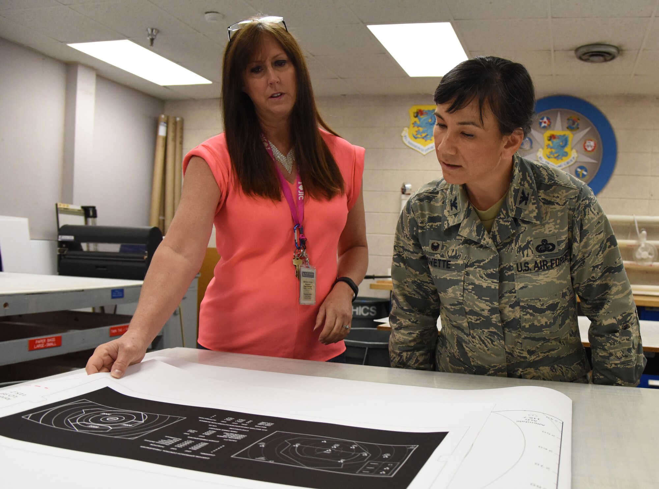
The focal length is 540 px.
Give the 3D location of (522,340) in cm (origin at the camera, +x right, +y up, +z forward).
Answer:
(40, -20, 111)

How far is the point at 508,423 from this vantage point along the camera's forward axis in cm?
66

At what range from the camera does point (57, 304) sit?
2.29 m

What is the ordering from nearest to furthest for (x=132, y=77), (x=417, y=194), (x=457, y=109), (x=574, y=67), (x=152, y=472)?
(x=152, y=472) → (x=457, y=109) → (x=417, y=194) → (x=574, y=67) → (x=132, y=77)

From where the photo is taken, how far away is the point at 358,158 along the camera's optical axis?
135 centimetres

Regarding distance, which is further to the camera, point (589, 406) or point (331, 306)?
point (331, 306)

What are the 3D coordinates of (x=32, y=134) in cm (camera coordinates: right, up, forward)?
(-272, 101, 496)

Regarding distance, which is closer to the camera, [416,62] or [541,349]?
[541,349]

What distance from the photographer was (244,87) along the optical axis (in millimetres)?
1224

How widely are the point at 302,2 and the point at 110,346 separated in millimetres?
3256

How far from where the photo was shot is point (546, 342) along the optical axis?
110 cm

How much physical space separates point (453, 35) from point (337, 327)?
361cm

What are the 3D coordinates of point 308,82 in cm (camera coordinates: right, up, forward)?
(-5, 38, 128)

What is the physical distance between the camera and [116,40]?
453 cm

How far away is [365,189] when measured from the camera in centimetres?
596

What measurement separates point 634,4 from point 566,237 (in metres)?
3.13

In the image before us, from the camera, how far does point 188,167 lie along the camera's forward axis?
1124 mm

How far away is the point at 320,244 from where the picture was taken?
3.90 ft

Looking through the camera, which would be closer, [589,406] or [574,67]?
[589,406]

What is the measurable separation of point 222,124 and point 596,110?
511 cm

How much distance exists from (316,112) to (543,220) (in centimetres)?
58

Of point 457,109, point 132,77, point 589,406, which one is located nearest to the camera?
point 589,406

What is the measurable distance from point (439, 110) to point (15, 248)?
439cm
